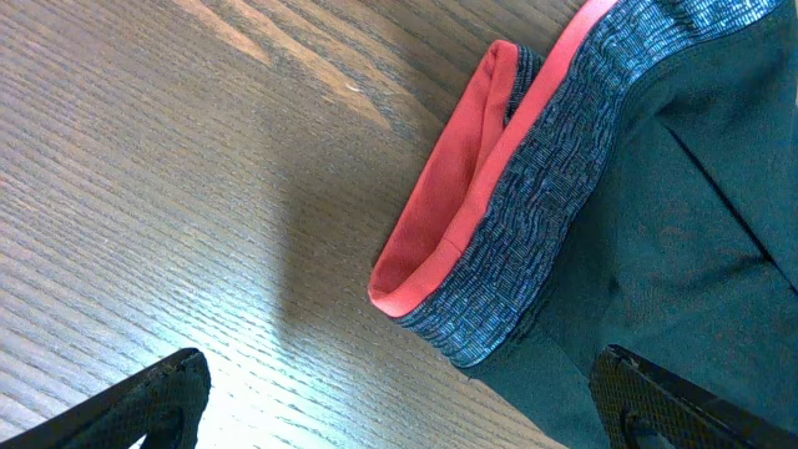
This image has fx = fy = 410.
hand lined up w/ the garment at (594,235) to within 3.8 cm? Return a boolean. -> false
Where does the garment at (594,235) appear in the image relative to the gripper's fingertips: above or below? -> above
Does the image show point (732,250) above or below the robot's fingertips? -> above
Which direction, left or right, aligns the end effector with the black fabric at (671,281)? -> right
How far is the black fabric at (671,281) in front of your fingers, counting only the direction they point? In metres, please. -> ~0.093 m
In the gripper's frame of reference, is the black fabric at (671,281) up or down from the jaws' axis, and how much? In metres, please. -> down 0.038 m
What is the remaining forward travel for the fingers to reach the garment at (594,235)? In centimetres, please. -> ~10.0 cm
